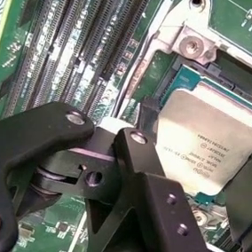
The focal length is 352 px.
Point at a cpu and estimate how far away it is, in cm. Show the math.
Pixel: (209, 134)
Edges: (159, 113), (245, 160)
Apparent span = sqrt((245 - 159)**2 + (160 - 113)**2) = 98 px
Physical span ~ 4.2 cm
Distance = focal length * physical span / apparent span = 352 * 4.2 / 98 = 15.1 cm
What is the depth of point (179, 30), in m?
0.128
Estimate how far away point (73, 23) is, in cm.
12.6
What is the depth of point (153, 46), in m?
0.131
